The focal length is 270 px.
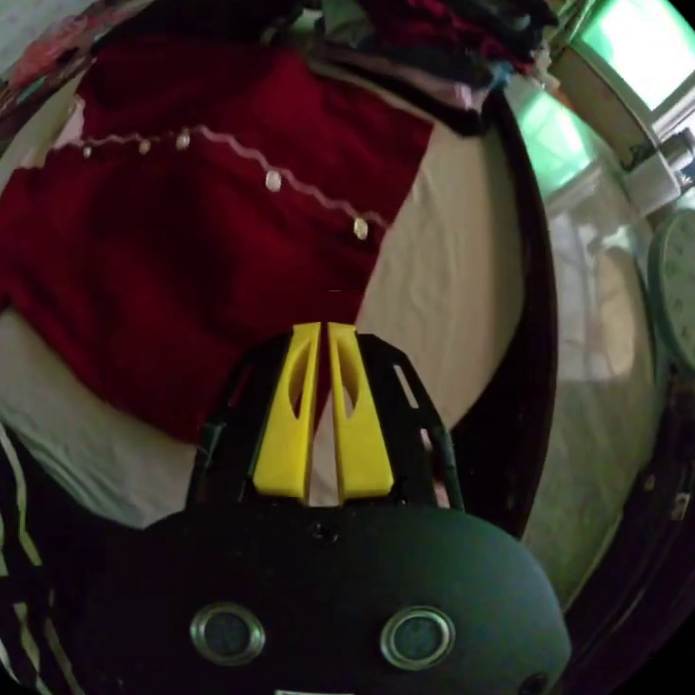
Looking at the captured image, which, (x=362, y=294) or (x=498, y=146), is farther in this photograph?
(x=498, y=146)

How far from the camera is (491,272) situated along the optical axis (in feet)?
1.165

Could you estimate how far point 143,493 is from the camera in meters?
0.241

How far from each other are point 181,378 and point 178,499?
0.491 ft

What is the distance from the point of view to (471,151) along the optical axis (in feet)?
1.275

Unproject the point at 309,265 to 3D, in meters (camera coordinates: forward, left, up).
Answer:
(0.291, 0.042, 0.093)

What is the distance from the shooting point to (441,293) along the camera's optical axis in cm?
33.3

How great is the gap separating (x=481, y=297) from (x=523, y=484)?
256 mm

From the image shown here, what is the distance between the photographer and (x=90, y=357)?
0.762 ft

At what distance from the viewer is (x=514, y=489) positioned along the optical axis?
29.4cm

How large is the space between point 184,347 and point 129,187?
0.253 meters

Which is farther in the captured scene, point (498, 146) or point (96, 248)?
point (498, 146)

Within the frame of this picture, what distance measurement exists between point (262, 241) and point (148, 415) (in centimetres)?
24.3

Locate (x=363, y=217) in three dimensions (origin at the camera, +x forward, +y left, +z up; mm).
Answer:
(313, -22, 163)

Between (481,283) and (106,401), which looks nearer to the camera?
(106,401)

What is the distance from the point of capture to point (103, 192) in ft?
0.785

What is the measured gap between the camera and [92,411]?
0.234 m

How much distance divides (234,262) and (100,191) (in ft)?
0.860

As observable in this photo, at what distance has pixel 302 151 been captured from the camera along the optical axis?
30.7cm

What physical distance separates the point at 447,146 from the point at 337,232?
30.2 cm

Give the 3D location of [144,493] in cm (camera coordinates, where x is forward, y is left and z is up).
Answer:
(24.1, 24.2, -18.5)
